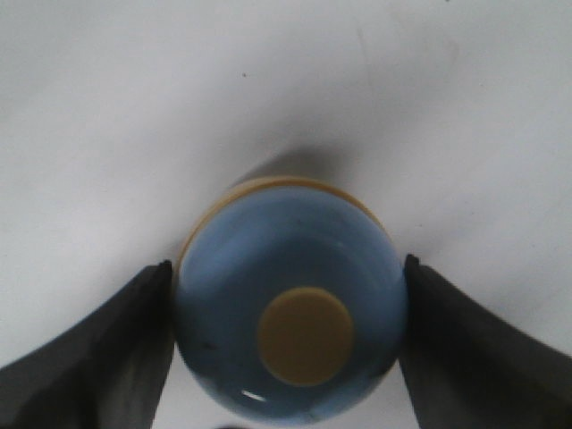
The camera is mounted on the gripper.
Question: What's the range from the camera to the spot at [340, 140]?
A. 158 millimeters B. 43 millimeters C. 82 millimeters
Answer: A. 158 millimeters

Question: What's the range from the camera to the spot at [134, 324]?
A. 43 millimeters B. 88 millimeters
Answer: B. 88 millimeters

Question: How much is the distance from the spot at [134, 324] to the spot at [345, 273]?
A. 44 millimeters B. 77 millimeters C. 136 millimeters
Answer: A. 44 millimeters

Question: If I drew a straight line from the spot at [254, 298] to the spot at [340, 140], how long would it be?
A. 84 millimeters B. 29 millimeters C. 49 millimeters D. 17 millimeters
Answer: A. 84 millimeters

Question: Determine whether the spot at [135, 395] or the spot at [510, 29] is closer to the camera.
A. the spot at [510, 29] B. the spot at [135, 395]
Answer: B. the spot at [135, 395]

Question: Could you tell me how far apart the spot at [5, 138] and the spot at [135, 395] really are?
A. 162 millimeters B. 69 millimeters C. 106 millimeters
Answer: C. 106 millimeters

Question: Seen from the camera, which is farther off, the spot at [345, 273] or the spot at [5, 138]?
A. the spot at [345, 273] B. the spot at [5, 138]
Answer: B. the spot at [5, 138]

